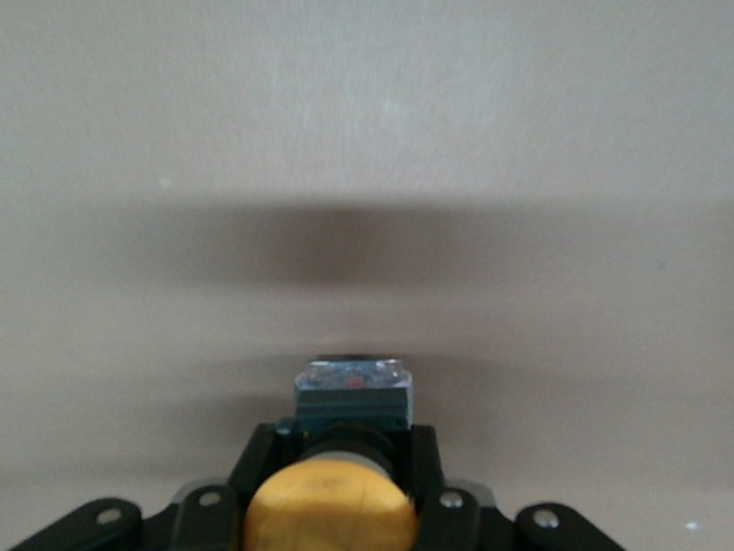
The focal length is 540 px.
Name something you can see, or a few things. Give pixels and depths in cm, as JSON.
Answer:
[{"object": "yellow cap", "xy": [330, 527], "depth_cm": 11.5}]

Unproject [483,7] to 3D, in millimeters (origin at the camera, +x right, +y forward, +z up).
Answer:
(39, 177, 90)

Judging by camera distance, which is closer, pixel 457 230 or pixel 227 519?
pixel 227 519

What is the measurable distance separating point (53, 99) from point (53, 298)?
0.070m

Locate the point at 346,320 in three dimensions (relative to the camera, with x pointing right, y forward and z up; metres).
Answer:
(-0.007, 0.198, -0.016)

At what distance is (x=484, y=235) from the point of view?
0.191 meters

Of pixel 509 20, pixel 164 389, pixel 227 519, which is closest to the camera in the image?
pixel 227 519

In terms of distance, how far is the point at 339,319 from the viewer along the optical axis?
19.8cm

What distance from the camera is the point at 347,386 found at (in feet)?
0.542

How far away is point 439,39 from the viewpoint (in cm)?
17.9

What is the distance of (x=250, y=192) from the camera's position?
7.47 inches

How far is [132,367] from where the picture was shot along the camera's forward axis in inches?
7.96

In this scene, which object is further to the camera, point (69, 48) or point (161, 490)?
point (161, 490)

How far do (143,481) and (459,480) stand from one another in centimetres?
12.1

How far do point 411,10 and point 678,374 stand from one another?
163 millimetres

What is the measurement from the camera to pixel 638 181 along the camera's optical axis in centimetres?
18.6

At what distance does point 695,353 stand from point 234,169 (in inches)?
7.13

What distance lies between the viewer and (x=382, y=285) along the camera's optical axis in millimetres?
195
